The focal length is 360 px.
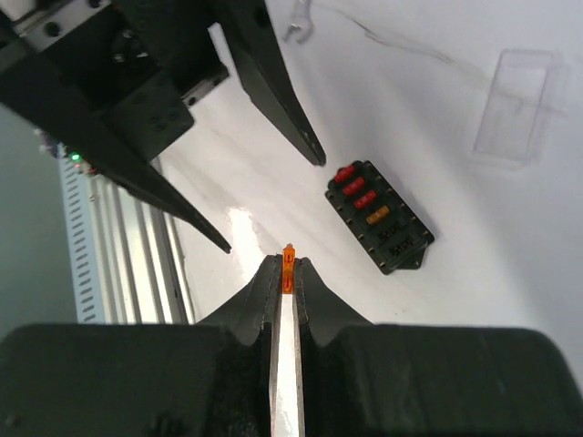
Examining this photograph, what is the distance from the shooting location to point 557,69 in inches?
11.61

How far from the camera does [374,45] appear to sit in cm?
36.4

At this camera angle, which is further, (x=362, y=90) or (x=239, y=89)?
(x=239, y=89)

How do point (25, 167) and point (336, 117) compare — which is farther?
point (25, 167)

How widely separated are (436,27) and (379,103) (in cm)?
9.1

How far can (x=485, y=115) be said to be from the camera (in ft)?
1.01

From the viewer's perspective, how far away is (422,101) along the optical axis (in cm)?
33.2

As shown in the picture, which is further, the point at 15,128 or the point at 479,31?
the point at 15,128

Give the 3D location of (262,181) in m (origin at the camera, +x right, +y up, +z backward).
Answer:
(-0.033, 0.041, -0.378)

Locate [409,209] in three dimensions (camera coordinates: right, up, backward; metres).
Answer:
(0.098, 0.009, -0.304)

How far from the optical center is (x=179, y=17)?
0.562 ft

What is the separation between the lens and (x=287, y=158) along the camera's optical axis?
37.2cm

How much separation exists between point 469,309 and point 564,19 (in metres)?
0.26

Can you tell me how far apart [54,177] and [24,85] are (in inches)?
17.22

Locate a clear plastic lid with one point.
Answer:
(521,107)

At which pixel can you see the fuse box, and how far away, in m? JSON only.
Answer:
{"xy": [378, 217], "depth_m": 0.288}

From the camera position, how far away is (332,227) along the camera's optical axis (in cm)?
33.7

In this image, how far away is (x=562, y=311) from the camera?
25.9cm

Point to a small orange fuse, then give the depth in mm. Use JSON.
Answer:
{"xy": [288, 258], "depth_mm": 137}
